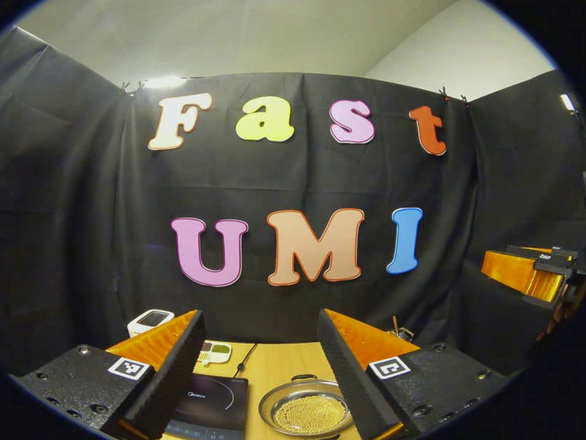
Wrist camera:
At which pixel can you see the wooden table, and how far away, in centimeters?

(272,366), 62.7 centimeters

